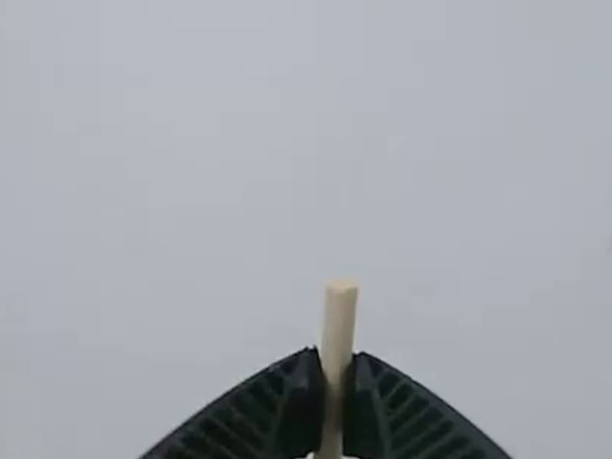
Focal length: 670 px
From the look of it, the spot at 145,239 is 43 cm from the camera.
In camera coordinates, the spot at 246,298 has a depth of 41 cm.
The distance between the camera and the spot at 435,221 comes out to 39 cm.
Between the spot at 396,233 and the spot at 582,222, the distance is 11 cm.
